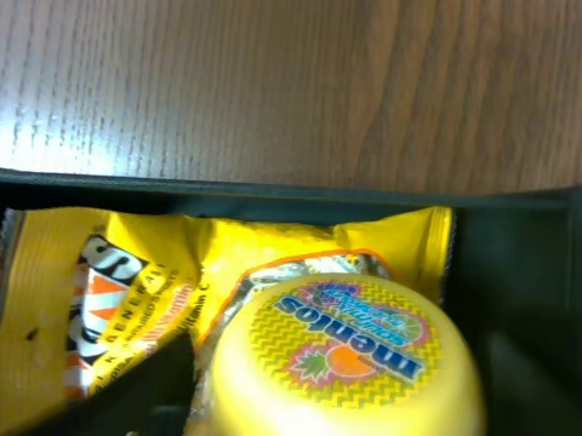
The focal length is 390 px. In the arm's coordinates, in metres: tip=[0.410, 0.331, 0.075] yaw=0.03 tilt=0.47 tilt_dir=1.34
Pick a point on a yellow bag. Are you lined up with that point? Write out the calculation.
Yellow bag: pixel (86, 303)
Where the gripper would land: (336, 360)
Error right in the picture: about -0.080 m
Error up in the picture: about 0.005 m
Picture right, in the arm's axes = (cos(yaw), sin(yaw)) = (cos(0.03), sin(0.03)) = (1.000, 0.030)
Picture up, in the arm's axes = (-sin(yaw), cos(yaw)) = (-0.030, 1.000)
Move = error right * picture right + error up * picture up = -0.080 * (1.000, 0.030) + 0.005 * (-0.030, 1.000) = (-0.080, 0.003) m
Goal = tip + move = (0.410, 0.331) + (-0.080, 0.003) = (0.330, 0.334) m
Distance to move = sqrt((-0.080)^2 + 0.003^2) = 0.080 m
Lined up (within 0.02 m)? 0.080 >= 0.02, so no
